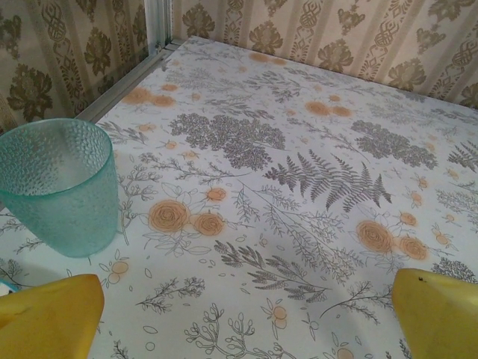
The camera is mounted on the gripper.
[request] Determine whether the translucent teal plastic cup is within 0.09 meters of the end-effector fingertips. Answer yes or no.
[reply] no
